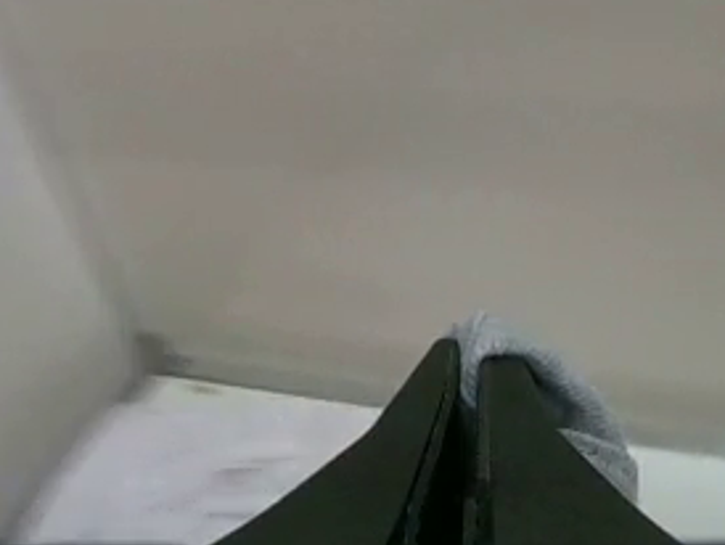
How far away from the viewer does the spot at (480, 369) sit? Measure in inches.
5.2 in
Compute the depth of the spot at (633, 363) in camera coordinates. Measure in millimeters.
790 mm
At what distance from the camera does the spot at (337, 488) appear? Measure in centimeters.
9.5 cm
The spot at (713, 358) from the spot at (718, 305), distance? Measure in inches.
2.1 in
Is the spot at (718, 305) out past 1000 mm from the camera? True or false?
false
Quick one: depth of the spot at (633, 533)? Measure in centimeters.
7.9 cm
